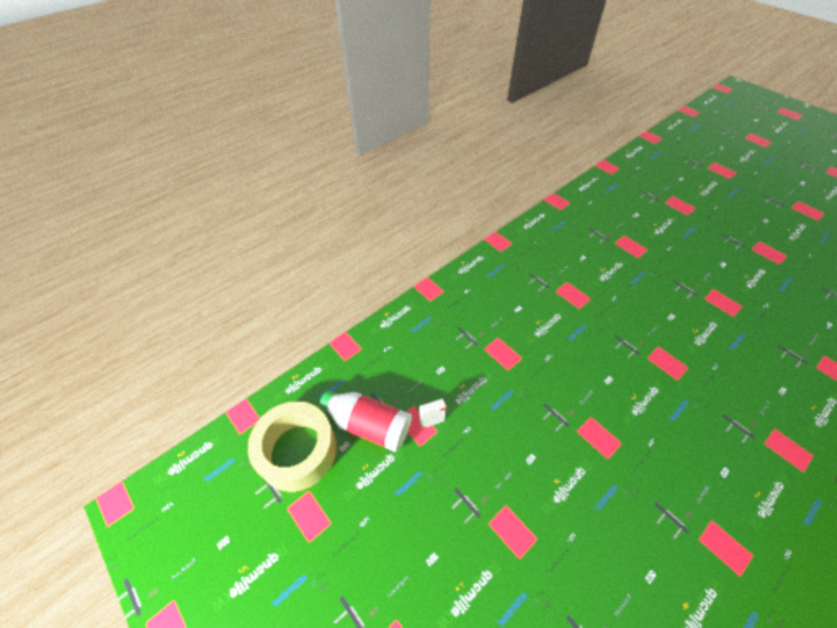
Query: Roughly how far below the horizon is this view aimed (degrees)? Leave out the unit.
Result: 54
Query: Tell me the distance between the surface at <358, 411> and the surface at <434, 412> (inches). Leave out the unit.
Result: 4
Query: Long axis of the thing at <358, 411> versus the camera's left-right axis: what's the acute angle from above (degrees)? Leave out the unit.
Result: 23
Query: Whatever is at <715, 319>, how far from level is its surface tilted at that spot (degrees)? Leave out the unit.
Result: 0
